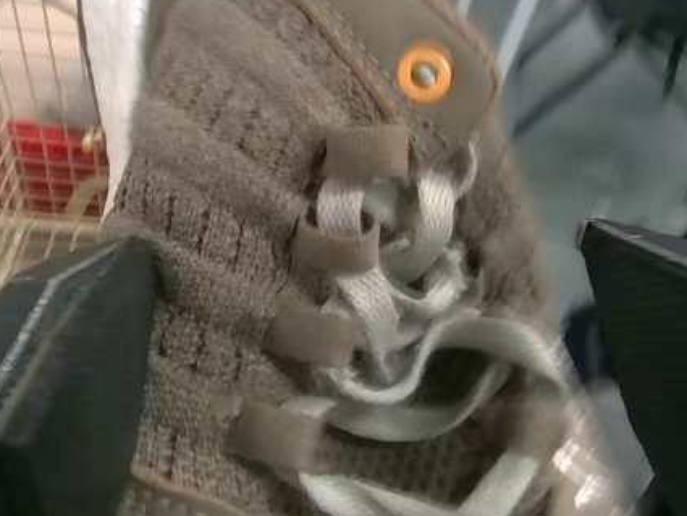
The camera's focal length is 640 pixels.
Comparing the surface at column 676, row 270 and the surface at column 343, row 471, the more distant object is the surface at column 343, row 471.
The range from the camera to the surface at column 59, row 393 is 6.0 cm.
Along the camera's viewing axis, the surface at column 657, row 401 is 8.1 cm out.
